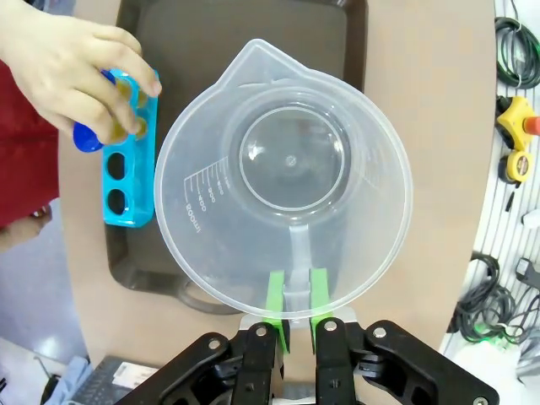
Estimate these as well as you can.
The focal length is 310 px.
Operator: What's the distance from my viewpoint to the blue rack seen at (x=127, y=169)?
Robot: around 28.9 centimetres
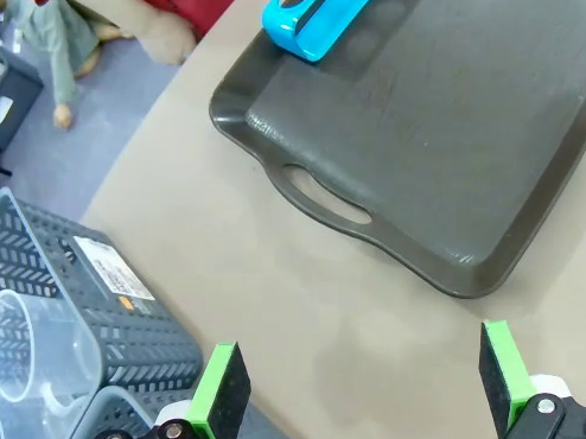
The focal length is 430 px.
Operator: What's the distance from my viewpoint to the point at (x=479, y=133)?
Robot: around 29.7 centimetres
